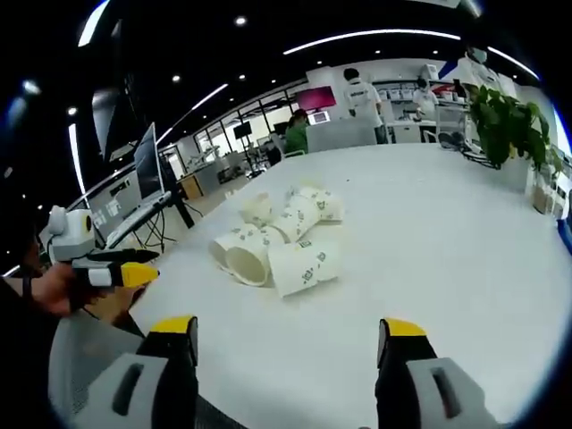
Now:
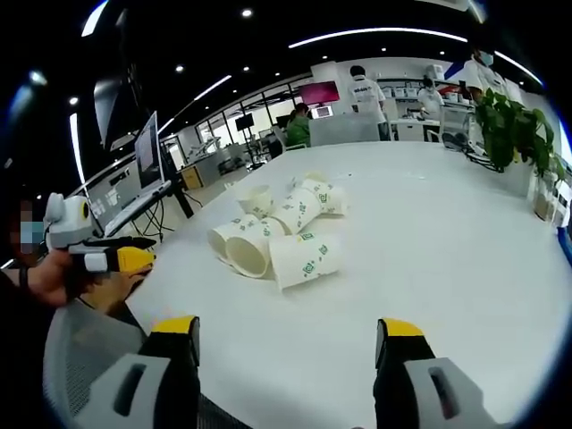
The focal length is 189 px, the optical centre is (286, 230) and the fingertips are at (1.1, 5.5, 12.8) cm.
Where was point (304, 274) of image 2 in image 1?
[304, 282]
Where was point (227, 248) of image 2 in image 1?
[228, 257]
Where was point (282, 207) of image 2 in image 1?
[281, 216]
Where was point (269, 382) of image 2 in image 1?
[271, 385]
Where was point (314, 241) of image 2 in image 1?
[312, 249]
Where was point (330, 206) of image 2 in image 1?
[328, 213]
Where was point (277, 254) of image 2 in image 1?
[277, 262]
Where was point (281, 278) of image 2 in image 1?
[281, 286]
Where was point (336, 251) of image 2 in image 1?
[334, 257]
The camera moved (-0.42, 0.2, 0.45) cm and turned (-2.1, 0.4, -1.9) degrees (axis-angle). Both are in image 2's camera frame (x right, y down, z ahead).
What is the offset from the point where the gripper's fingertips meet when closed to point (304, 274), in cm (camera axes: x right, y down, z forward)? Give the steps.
In image 1: (304, 282)
Lens distortion: small
Without the rotation = (304, 282) rotated by (2.1, -0.4, 1.9) degrees = (301, 275)
Disparity in x = 301 - 304 = -3 px, too small to triangulate
Estimated depth ≈ 21.8 cm
Right of the camera ≈ 2.1 cm
Down from the camera ≈ 5.3 cm
From the fingertips = (right, down, depth) - fingertips = (2.1, 5.3, 21.8) - (1.1, 5.5, 12.8) = (1.0, -0.2, 9.0) cm
If I closed now, would that point be between the fingertips? no
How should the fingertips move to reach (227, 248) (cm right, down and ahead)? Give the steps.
In image 1: (228, 257)
Lens distortion: small
Without the rotation = (228, 257) rotated by (2.1, -0.4, 1.9) degrees = (226, 248)
Disparity in x = 226 - 227 = -1 px, too small to triangulate
Estimated depth ≈ 28.1 cm
Right of the camera ≈ -9.2 cm
Down from the camera ≈ 2.8 cm
From the fingertips = (right, down, depth) - fingertips = (-9.2, 2.8, 28.1) - (1.1, 5.5, 12.8) = (-10.3, -2.7, 15.3) cm
If I closed now, would that point be between the fingertips? no
